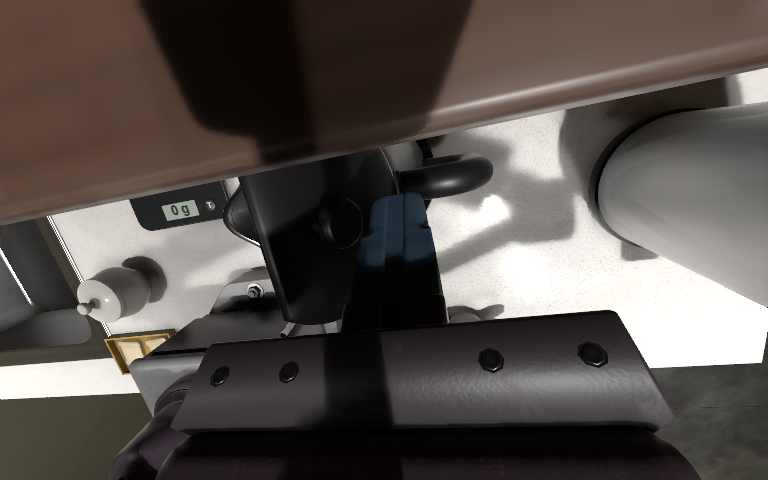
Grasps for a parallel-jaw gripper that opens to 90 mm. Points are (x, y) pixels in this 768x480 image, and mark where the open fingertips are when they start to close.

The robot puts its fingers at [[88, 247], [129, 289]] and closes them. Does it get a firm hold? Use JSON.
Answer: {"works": false, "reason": "finger_hits_object"}

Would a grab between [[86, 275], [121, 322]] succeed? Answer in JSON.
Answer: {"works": true}

